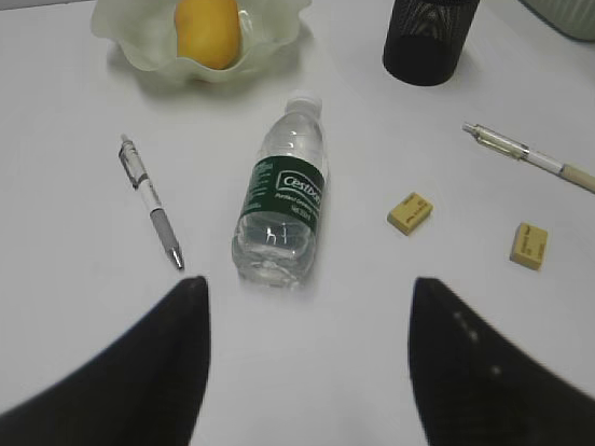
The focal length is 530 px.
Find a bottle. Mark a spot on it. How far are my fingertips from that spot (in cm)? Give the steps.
Where the fingertips would meet: pixel (308, 328), depth ≈ 12.0 cm
Bottle: pixel (273, 244), depth ≈ 35.8 cm
Ahead = object depth − fingertip depth = 35.8 − 12.0 = 23.8 cm
Right of the fingertips ≈ -1.9 cm
Down from the fingertips ≈ 1.3 cm
Straight-line distance = √(ahead² + right² + down²) = √(23.8² + (-1.9)² + 1.3²) = 23.9 cm
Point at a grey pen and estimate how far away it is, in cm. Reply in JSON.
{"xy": [129, 157], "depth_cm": 45.8}
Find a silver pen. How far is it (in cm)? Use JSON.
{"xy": [503, 144], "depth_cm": 48.0}
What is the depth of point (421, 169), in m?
0.468
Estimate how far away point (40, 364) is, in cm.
34.5
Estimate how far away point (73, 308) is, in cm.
37.0
